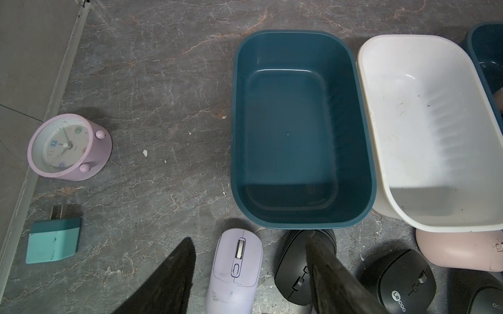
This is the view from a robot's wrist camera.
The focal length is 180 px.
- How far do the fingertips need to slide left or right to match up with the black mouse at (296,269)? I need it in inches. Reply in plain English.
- For the fingers to line up with the black mouse at (296,269), the hand should shift 2.1 in to the right.
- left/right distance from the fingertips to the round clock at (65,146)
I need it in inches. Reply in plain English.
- With respect to the gripper tips, the lateral displacement of the round clock at (65,146) is 10.0 in to the left.
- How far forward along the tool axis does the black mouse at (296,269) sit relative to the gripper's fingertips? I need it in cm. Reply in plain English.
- Looking down the gripper's axis, the fingertips are behind the black mouse at (296,269) by 6.4 cm.
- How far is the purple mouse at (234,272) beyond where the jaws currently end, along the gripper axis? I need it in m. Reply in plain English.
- The forward offset of the purple mouse at (234,272) from the gripper's fingertips along the gripper's pointing direction is 0.057 m.
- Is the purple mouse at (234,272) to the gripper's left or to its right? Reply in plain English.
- From the hand's current position, the purple mouse at (234,272) is to the left.
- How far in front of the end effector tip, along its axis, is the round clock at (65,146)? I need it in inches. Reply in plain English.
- The along-axis distance from the fingertips to the round clock at (65,146) works out to 6.1 in.
